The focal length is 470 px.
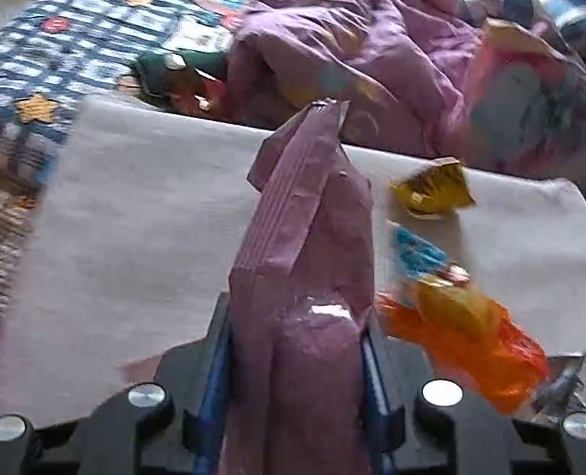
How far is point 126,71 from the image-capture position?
944mm

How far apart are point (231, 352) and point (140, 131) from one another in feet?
0.948

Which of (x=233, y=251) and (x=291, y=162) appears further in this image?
(x=233, y=251)

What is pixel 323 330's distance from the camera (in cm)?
9.6

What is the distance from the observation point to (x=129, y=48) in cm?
100.5

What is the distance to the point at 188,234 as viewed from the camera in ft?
0.991

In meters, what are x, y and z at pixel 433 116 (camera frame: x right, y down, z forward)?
(0.312, -0.265, 0.981)

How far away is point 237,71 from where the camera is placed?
90.0cm

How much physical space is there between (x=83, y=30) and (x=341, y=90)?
66.4cm

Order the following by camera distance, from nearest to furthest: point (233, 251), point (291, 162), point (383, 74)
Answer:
point (291, 162)
point (233, 251)
point (383, 74)

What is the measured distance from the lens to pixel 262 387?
9.6cm

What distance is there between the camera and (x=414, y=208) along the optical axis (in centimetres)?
36.1

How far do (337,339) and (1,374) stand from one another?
0.671 ft

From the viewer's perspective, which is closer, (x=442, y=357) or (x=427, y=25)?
(x=442, y=357)

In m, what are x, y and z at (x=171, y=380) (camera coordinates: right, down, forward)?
(-0.024, 0.029, 0.089)

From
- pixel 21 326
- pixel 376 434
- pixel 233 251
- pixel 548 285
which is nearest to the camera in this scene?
pixel 376 434

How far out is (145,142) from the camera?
34.2 cm

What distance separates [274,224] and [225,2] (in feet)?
4.566

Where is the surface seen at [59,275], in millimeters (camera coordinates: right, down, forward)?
(-139, 25, 255)

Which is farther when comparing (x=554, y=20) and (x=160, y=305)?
(x=554, y=20)

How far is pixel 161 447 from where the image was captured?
0.073 m

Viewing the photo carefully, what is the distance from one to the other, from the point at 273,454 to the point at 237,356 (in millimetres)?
23

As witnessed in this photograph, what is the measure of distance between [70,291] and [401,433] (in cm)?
22.9
